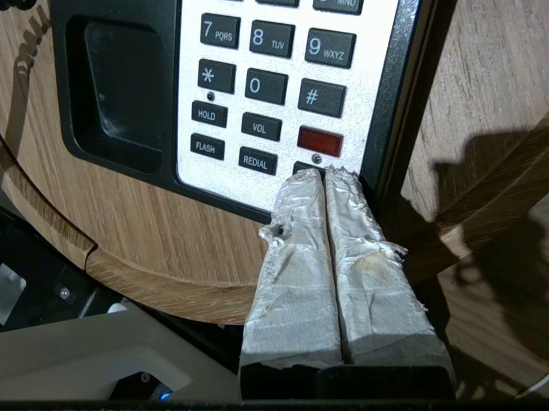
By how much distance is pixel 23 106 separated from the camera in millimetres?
245

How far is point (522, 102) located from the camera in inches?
5.16

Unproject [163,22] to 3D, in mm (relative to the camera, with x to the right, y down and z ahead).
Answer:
(-40, -67, 142)

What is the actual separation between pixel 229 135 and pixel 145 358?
10.18 inches

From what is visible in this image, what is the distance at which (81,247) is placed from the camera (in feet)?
0.779

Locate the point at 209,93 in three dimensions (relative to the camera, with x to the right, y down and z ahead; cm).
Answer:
(-2.4, -4.1, 14.3)

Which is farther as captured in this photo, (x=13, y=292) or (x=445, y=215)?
(x=13, y=292)

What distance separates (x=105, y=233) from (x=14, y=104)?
0.345ft

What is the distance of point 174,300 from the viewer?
8.21 inches

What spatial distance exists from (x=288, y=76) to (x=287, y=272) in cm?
7.1

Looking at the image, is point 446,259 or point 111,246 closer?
point 446,259

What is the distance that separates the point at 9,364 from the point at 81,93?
0.183 metres

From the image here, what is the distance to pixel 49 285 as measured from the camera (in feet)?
1.436

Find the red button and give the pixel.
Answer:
(320,141)

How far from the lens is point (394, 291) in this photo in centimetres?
8.1

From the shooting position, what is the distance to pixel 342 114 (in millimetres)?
123

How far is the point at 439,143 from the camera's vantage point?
14.5 centimetres

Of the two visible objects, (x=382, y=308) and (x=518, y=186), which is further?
(x=518, y=186)
